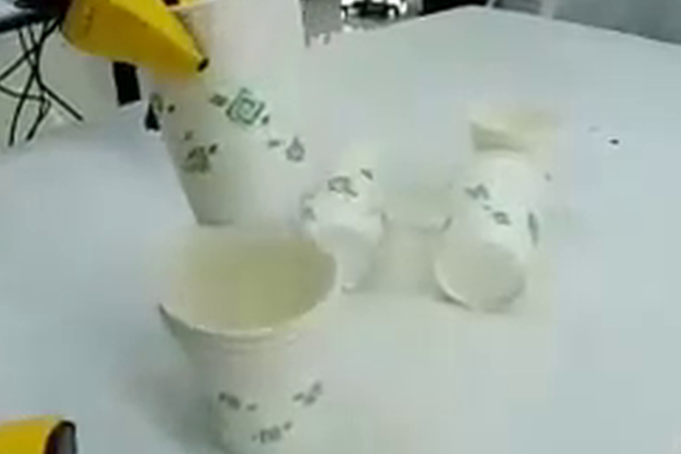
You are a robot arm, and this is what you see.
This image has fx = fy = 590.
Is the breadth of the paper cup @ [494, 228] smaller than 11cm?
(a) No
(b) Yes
(b) Yes
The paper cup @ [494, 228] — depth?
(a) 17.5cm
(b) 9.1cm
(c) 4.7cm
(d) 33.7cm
(d) 33.7cm
